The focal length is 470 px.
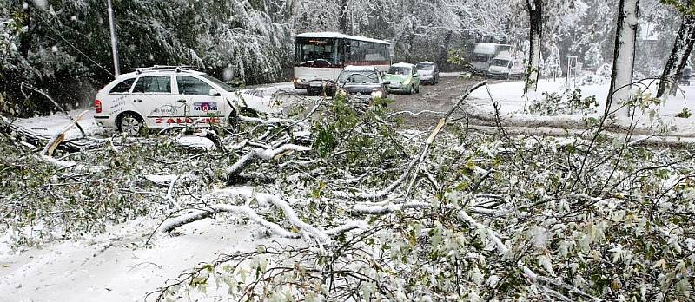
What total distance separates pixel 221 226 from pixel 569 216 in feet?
11.4

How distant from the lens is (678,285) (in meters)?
2.42

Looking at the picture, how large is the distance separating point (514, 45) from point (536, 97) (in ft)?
26.9

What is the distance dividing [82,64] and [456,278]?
18119 mm

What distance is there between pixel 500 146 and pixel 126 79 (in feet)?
31.3

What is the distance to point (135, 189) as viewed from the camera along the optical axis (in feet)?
16.9

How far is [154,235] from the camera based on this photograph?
15.4 ft

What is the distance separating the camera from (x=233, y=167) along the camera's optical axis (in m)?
5.98

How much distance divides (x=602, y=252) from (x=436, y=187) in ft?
5.40

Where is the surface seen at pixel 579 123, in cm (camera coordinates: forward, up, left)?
(1375, 80, -677)

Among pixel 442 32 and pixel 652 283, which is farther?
pixel 442 32

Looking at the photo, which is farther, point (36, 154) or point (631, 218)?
point (36, 154)

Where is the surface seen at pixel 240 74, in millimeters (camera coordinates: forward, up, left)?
(23344, 3816, 5325)

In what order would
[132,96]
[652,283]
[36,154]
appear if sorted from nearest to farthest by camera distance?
[652,283], [36,154], [132,96]

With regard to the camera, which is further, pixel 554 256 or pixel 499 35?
pixel 499 35

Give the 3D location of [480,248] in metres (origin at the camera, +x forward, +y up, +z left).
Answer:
(2.79, -0.58, -0.79)

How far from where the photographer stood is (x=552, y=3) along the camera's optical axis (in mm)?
20859

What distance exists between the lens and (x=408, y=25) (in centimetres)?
3800

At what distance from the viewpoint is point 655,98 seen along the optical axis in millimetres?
4074

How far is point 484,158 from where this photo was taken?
16.4 ft

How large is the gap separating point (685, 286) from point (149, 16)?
19140mm

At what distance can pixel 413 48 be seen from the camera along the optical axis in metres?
42.5

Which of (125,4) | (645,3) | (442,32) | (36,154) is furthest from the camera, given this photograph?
(442,32)
